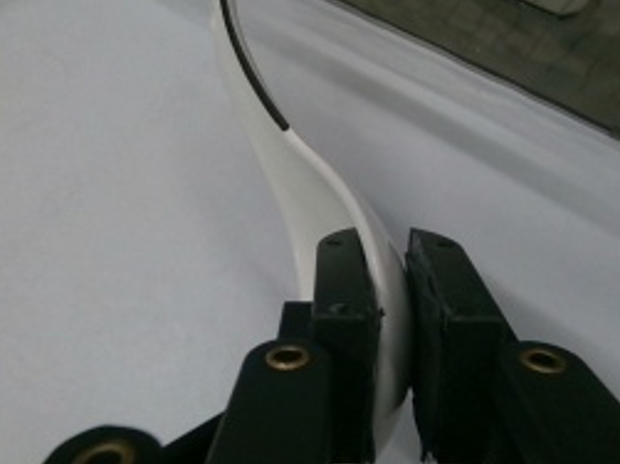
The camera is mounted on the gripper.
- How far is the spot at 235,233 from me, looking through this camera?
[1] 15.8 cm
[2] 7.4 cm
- 1
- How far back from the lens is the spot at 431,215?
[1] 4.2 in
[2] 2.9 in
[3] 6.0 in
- 3
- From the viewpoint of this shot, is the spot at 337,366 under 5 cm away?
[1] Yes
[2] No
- 2
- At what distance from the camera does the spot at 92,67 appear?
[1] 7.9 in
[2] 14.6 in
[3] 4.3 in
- 1
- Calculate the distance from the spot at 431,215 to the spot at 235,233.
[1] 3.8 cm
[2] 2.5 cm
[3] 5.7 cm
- 3
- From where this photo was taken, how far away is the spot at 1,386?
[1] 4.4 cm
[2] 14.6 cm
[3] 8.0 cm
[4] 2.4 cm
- 2
